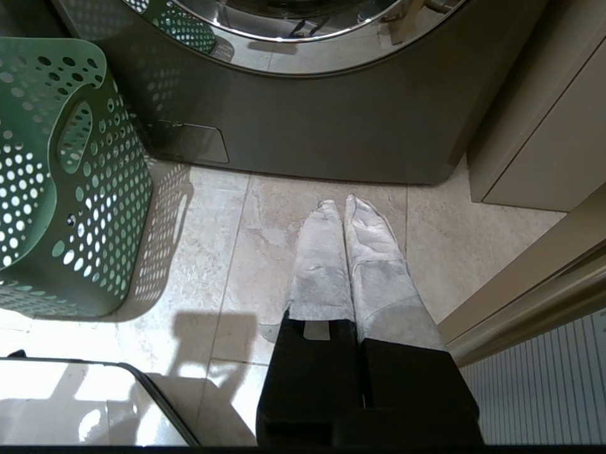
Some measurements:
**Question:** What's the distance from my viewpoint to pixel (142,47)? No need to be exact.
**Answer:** Pixel (142,47) sits about 60 cm away.

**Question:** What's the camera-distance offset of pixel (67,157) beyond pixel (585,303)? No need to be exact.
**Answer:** Just about 27 cm.

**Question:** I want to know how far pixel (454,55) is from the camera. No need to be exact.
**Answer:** Somewhere near 54 cm.

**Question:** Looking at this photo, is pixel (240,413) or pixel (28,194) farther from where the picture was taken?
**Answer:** Pixel (28,194).

